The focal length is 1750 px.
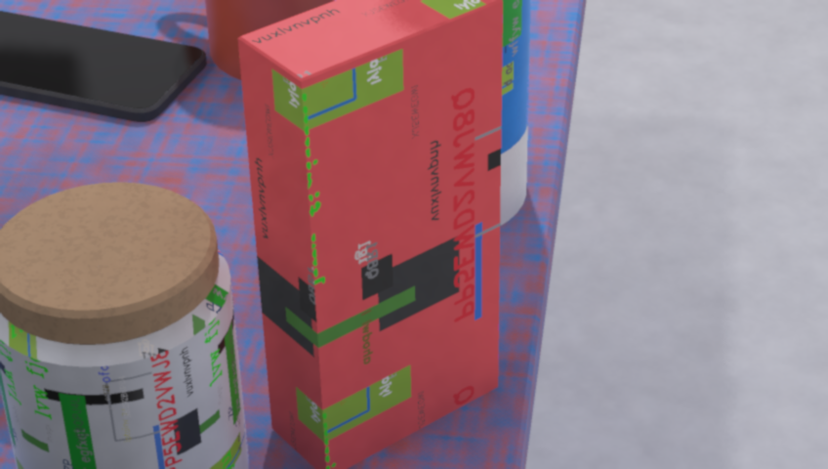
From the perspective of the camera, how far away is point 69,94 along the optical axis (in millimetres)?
909

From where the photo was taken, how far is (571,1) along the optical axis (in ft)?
3.275

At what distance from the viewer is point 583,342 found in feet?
6.796

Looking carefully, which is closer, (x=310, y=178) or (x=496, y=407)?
(x=310, y=178)

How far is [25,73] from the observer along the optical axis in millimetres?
927

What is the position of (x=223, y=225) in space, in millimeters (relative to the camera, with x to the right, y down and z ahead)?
(-90, -4, 825)

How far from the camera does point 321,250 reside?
2.040 ft

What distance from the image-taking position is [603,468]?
1.896 m

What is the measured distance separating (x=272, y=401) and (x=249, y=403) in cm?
2.8

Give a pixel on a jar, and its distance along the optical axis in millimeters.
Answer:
[118,334], 591 millimeters

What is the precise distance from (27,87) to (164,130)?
8.1cm

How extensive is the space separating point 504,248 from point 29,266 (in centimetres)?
26.5

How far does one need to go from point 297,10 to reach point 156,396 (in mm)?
341

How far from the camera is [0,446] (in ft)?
2.308

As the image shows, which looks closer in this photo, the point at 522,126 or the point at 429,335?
the point at 429,335

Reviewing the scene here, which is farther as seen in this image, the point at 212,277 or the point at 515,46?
the point at 515,46

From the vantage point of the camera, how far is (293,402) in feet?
2.234

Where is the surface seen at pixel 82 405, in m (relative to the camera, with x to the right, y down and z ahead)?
(-0.114, 0.059, 0.604)
